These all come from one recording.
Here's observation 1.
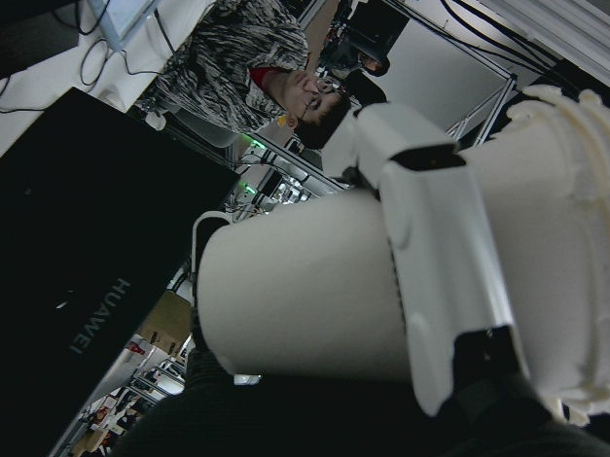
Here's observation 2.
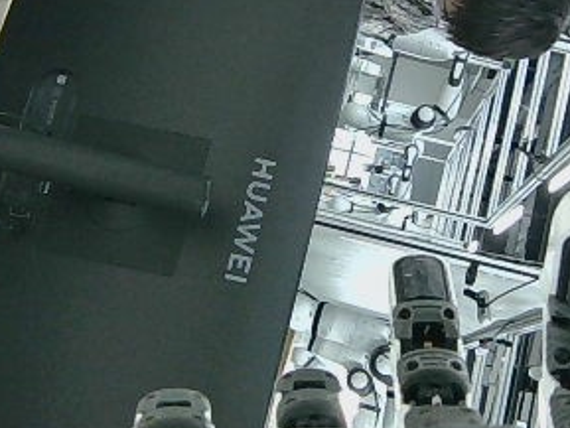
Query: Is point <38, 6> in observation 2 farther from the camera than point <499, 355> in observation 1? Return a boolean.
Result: True
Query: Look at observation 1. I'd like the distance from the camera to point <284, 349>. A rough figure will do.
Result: 123 millimeters
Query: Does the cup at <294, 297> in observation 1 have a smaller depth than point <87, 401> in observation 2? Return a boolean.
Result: True
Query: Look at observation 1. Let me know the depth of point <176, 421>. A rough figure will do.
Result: 107 millimeters
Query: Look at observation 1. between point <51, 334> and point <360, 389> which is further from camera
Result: Point <51, 334>
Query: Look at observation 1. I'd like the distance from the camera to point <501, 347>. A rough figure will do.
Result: 85 millimeters
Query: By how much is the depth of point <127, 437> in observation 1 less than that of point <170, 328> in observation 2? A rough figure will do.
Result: 622 millimeters
